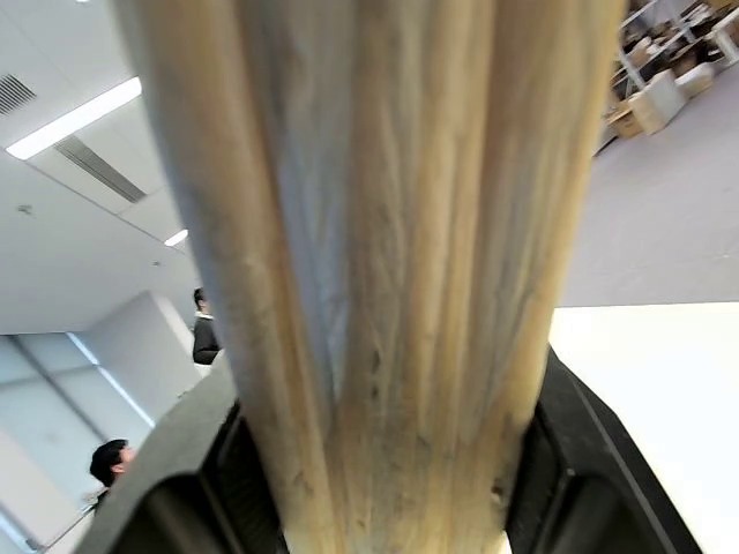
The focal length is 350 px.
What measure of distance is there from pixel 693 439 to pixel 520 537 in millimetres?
400

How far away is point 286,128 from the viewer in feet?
0.16

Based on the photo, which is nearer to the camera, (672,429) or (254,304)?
(254,304)

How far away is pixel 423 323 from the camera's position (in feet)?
0.20

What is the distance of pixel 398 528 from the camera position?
7.0 cm

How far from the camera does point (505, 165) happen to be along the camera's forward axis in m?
0.05

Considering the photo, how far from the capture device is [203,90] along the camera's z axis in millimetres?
47

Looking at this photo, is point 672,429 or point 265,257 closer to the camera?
point 265,257

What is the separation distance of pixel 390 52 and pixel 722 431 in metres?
0.45

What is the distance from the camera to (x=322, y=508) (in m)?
0.07

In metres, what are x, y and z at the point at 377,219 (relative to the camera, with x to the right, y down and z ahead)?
(-0.001, -0.012, 0.055)

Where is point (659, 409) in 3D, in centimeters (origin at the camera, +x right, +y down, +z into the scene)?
(31.1, 12.9, 39.2)

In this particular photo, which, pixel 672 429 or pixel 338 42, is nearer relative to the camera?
pixel 338 42

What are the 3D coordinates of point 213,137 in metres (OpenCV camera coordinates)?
(-0.024, -0.022, 0.050)

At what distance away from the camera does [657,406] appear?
1.299 feet

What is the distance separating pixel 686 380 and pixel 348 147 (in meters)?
0.51

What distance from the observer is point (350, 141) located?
0.05m

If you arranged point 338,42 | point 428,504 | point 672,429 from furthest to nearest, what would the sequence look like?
point 672,429 → point 428,504 → point 338,42

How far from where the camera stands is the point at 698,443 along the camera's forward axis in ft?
1.09

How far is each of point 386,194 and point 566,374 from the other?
5.0cm

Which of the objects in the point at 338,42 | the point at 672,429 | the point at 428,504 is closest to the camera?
the point at 338,42
